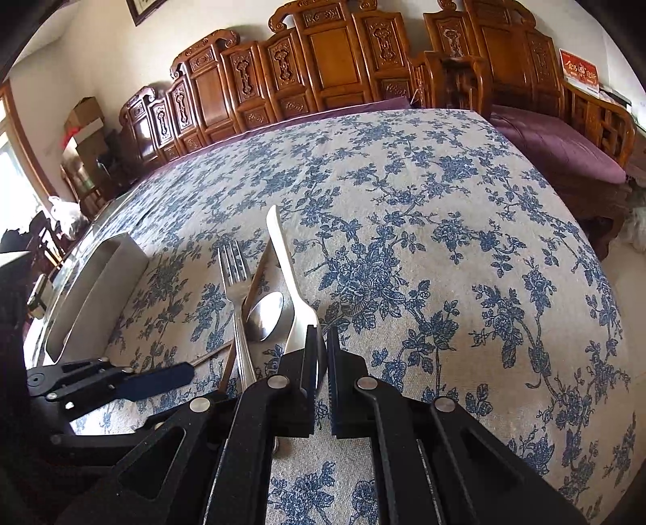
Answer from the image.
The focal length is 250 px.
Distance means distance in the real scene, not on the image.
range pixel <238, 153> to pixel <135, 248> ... 31.9 cm.
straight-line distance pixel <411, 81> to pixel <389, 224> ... 104.1 cm.
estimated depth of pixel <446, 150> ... 27.7 cm.
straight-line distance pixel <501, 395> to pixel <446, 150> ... 30.3 cm.
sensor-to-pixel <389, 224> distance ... 20.9 cm.
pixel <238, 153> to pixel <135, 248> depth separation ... 21.2 cm.
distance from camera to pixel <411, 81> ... 79.5 cm.
